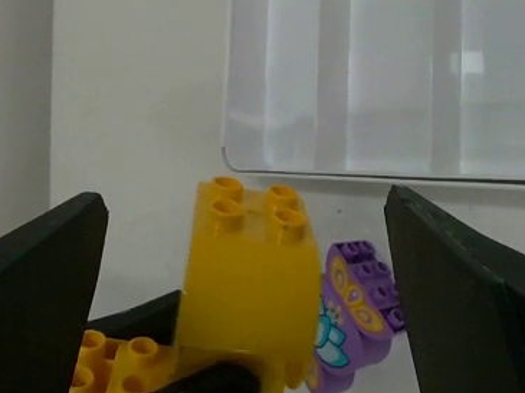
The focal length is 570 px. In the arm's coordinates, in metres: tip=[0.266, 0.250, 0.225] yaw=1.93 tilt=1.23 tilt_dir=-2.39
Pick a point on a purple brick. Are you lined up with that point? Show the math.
Purple brick: at (358, 301)
Where the gripper would land if it went straight down: (257, 201)
Gap right in the image ~ -0.099 m (measured parallel to the ground, though from here the point appears right of the landing spot)
Gap up in the image ~ -0.047 m
Image right, in the arm's axes = (cos(yaw), sin(yaw)) = (cos(1.93), sin(1.93)) = (-0.352, 0.936)
Image up, in the arm's axes = (-sin(yaw), cos(yaw)) = (-0.936, -0.352)
Move = gap right * image right + gap up * image up = -0.099 * (-0.352, 0.936) + (-0.047) * (-0.936, -0.352) = (0.079, -0.076) m
Goal = tip + move = (0.266, 0.250) + (0.079, -0.076) = (0.345, 0.174) m
Length of the move = sqrt(0.079**2 + (-0.076)**2) = 0.110 m
Lined up (within 0.02 m)? 0.110 >= 0.02, so no
